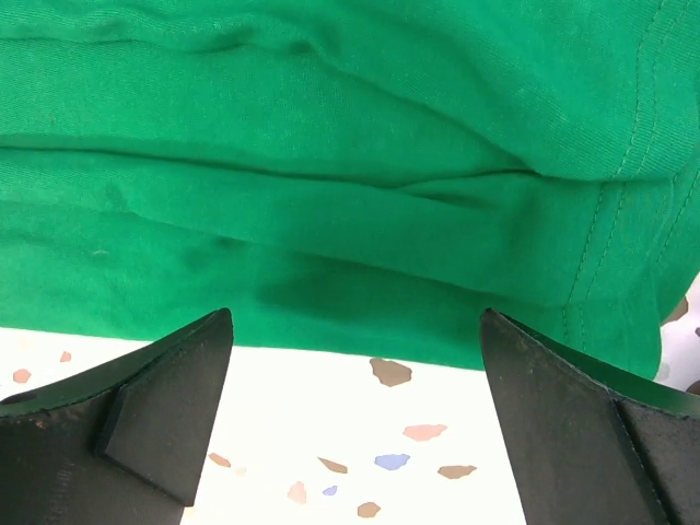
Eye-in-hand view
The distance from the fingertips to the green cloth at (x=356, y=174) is 5.0 centimetres.
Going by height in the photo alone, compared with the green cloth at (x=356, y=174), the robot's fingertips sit lower.
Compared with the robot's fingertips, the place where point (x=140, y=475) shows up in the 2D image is lower.
